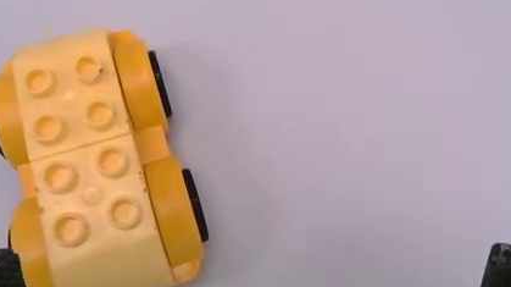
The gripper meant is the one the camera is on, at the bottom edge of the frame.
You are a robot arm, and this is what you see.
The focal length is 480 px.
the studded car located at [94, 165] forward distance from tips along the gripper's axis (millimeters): 52
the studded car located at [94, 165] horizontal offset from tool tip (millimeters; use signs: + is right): -48
